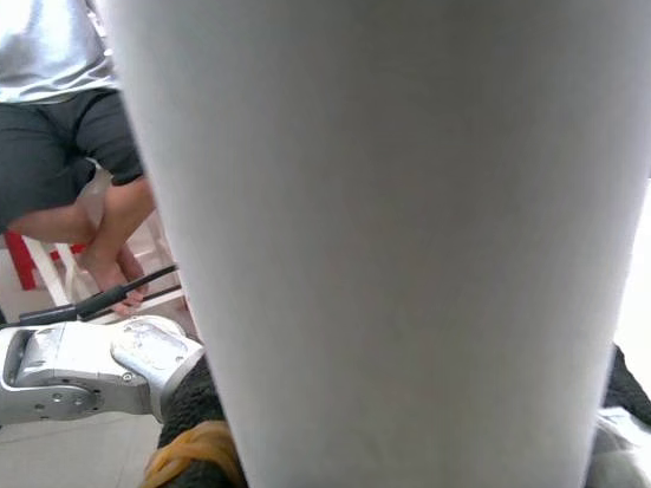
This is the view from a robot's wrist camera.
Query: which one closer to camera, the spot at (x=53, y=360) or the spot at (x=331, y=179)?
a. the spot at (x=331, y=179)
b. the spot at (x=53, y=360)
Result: a
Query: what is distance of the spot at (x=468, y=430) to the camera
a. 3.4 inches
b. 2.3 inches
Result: b
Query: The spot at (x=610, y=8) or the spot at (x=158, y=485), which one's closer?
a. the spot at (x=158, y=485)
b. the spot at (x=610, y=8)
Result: b
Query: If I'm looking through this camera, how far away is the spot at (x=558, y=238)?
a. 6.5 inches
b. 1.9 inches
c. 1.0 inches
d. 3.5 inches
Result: b
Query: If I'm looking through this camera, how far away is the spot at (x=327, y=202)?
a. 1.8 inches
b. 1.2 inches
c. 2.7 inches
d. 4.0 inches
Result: a
